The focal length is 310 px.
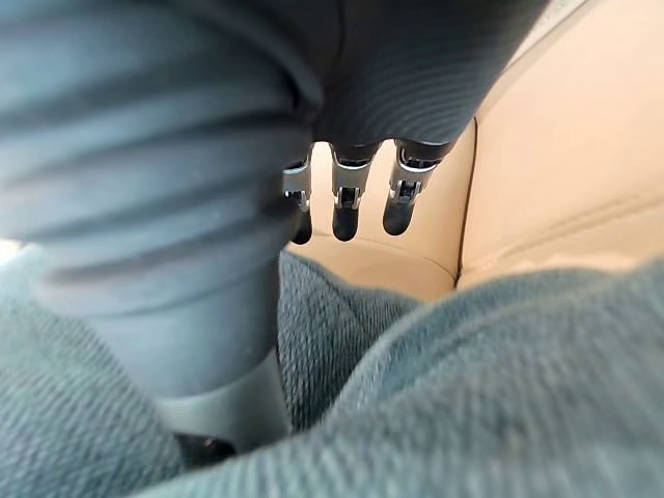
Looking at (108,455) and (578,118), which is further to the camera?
(578,118)

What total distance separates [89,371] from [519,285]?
115 millimetres

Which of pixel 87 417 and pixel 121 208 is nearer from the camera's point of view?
pixel 121 208

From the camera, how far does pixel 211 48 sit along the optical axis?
0.04 metres

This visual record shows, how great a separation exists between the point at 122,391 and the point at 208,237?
5.3 centimetres

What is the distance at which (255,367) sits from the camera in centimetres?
7.1

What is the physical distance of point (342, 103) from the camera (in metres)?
0.07

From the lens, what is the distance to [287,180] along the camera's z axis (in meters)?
0.11

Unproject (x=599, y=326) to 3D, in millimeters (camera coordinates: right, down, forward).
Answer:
(54, 12, 61)

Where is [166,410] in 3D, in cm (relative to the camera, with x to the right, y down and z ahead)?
(-3.4, 3.2, 6.8)

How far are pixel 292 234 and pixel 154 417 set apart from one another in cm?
5.5

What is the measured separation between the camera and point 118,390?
78mm

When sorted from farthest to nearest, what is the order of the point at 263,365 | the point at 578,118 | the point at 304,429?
the point at 578,118 > the point at 304,429 > the point at 263,365

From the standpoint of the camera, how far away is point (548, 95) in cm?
15.7

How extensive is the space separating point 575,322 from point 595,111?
0.12 m

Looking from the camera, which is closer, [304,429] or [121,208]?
[121,208]

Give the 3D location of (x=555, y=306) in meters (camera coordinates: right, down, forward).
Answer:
(0.050, 0.010, 0.068)

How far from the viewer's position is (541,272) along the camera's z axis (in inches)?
3.58

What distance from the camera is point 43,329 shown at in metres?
0.09

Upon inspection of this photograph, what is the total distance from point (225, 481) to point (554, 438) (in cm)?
5.2

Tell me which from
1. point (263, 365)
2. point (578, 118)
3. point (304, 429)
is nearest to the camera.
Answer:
point (263, 365)

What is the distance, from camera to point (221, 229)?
0.05 meters

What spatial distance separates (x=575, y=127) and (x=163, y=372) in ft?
0.59
